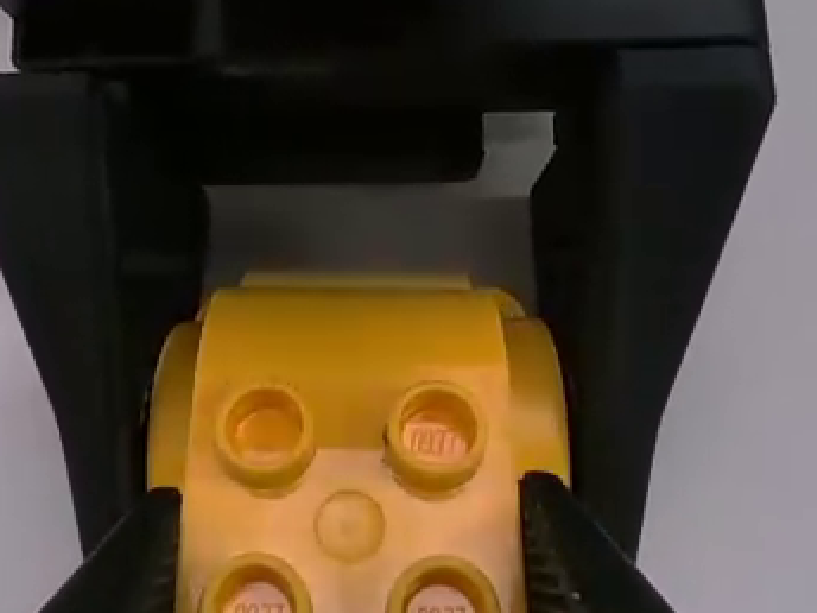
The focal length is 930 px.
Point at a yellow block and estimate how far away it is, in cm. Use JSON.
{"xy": [350, 428], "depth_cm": 9.1}
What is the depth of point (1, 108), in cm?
10.9
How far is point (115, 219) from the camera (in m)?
0.113
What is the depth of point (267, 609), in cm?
8.3
